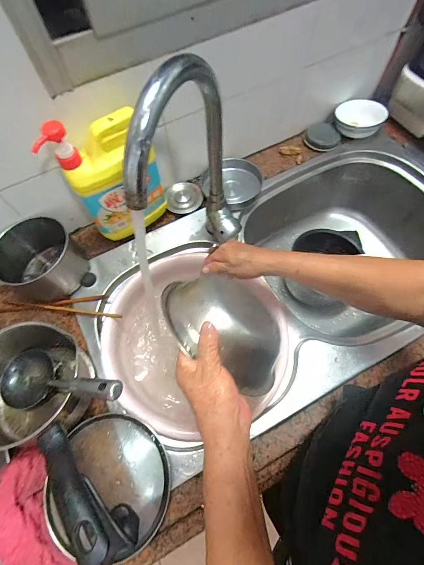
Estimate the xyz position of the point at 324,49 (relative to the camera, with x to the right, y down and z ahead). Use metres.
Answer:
(0.249, -0.517, 0.643)

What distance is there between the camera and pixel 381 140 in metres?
0.693

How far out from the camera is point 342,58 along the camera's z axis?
67.6 centimetres

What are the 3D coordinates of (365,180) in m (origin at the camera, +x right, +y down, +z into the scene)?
(0.392, -0.262, 0.752)

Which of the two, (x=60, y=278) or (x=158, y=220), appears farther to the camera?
(x=158, y=220)

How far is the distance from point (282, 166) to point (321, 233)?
0.184m

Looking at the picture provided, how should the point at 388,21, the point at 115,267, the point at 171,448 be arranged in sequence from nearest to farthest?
the point at 171,448 → the point at 115,267 → the point at 388,21

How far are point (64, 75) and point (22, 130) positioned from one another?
0.107 metres

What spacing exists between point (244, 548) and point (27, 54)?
22.49 inches

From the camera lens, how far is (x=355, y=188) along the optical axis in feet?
2.541

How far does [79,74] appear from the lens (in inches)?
15.96

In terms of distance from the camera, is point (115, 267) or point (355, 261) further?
point (115, 267)

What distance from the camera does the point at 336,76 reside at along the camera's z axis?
0.747m

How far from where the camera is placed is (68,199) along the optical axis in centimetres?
60.2

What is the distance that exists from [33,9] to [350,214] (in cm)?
78.9

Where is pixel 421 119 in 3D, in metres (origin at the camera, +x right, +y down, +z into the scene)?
(0.529, -0.414, 0.743)

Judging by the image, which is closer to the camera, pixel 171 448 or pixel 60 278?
pixel 171 448

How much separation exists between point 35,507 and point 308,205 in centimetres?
81.0

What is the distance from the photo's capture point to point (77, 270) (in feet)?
1.841

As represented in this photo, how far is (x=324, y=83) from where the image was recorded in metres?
0.768

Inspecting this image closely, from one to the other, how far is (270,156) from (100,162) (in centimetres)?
41.8

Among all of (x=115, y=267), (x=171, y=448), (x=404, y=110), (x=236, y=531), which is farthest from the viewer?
(x=404, y=110)

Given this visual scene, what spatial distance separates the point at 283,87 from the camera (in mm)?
765
